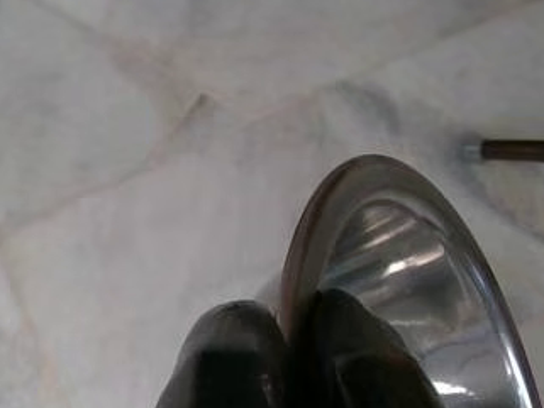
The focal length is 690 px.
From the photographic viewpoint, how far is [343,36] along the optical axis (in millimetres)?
858

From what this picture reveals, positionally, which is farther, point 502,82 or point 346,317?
point 502,82

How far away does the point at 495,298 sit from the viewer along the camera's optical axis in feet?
0.621

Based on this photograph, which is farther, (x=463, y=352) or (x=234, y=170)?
(x=234, y=170)

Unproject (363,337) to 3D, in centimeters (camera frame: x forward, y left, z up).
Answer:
(8.0, -1.1, -1.6)

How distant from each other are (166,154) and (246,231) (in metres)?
0.132

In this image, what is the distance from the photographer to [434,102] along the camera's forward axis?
83.5cm

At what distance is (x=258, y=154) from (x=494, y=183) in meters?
0.269

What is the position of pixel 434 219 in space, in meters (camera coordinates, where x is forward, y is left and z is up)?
(0.171, -0.040, -0.004)

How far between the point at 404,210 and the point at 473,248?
3.3 centimetres

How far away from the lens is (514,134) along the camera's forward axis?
32.47 inches

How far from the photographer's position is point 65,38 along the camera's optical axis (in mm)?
852

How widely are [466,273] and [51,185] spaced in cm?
68.2

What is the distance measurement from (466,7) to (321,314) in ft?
2.825

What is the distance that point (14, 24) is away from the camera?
2.815 feet

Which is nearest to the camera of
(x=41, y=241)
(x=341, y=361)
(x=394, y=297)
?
(x=341, y=361)

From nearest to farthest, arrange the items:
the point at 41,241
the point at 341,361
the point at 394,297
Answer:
the point at 341,361 → the point at 394,297 → the point at 41,241

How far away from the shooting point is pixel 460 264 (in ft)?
0.590

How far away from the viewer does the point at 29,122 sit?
81.8cm

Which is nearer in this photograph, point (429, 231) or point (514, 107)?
point (429, 231)

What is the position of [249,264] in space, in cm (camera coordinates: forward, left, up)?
(75.0, 2.5, -6.7)

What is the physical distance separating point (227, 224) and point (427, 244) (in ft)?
1.972

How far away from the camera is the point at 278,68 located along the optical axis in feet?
2.758
